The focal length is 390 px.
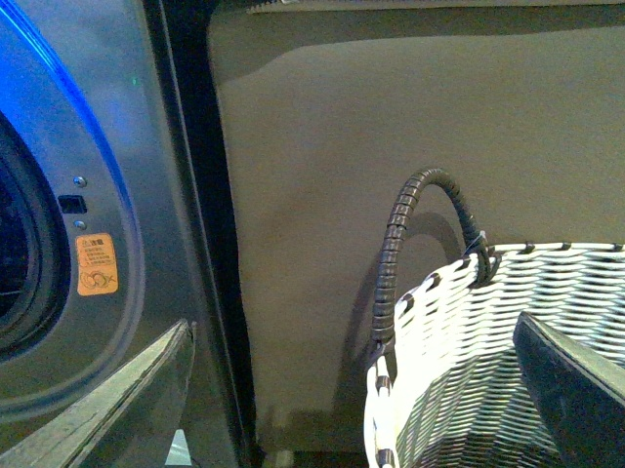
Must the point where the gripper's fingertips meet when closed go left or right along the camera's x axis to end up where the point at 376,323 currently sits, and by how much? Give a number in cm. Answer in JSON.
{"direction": "right", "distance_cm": 2.5}

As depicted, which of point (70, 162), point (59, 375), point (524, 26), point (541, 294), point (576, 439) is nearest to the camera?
point (576, 439)

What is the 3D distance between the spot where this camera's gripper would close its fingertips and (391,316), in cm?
10.5

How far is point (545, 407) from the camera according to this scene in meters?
0.091

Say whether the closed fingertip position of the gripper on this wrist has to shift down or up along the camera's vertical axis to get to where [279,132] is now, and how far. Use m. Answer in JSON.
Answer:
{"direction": "up", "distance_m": 0.101}

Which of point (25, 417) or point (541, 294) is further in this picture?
point (25, 417)

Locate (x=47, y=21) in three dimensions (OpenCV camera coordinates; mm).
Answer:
(-161, -131, 233)

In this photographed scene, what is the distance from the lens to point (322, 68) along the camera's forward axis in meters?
0.263

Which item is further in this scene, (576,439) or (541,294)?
(541,294)

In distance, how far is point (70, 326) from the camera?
362mm

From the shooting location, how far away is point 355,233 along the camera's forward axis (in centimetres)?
32.4

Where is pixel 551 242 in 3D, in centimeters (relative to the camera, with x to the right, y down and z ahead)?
(20.0, 0.3, 32.3)

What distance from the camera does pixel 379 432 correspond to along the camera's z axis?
0.165 m

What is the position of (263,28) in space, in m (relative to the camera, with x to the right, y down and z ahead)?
(-0.033, -0.138, 0.254)

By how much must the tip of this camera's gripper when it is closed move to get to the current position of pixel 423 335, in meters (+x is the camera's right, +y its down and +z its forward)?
(0.071, 0.047, 0.177)

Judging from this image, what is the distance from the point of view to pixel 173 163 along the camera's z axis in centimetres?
28.0

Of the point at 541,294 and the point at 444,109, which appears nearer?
the point at 444,109

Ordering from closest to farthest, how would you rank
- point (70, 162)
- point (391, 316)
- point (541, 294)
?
point (391, 316) → point (70, 162) → point (541, 294)

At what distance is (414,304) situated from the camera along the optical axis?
25.1 centimetres

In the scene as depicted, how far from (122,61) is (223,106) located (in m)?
0.068

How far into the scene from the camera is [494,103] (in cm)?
27.0

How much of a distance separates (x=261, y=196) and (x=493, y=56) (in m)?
0.192

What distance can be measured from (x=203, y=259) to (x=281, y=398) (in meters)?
0.194

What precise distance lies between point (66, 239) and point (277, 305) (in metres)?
0.189

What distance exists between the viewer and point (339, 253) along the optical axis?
334mm

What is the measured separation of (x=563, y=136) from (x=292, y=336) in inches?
11.23

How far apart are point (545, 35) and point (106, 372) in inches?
18.30
